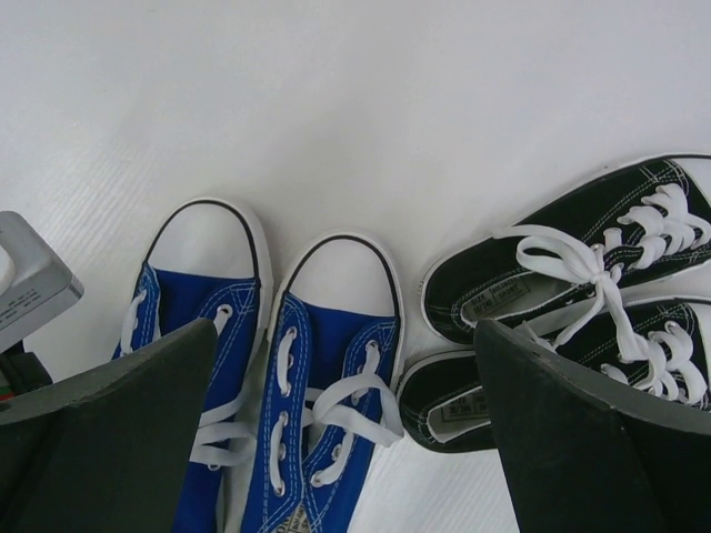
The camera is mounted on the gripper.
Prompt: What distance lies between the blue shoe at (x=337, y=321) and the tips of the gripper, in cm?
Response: About 11.9 centimeters

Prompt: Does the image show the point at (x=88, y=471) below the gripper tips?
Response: Yes

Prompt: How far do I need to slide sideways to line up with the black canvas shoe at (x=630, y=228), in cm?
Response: 17.1 centimeters to the right

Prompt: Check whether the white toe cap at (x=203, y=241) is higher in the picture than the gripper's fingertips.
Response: Yes

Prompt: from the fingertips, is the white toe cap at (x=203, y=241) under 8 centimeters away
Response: No

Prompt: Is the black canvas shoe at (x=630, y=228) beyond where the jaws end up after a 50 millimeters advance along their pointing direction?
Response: Yes

